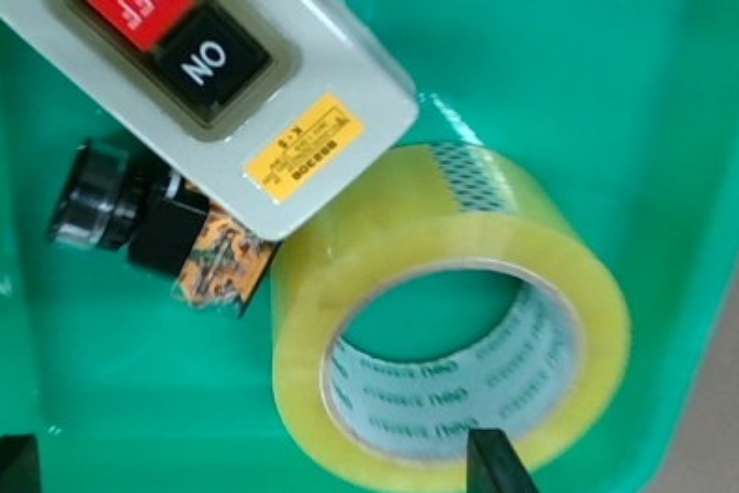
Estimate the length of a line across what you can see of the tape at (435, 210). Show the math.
Actual span: about 10.8 cm
Opposite edges: (300, 443), (569, 226)
Apparent span = sqrt((569 - 300)^2 + (443 - 226)^2) = 346 px
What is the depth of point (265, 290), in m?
0.26
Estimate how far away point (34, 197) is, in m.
0.24
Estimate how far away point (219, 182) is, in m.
0.18
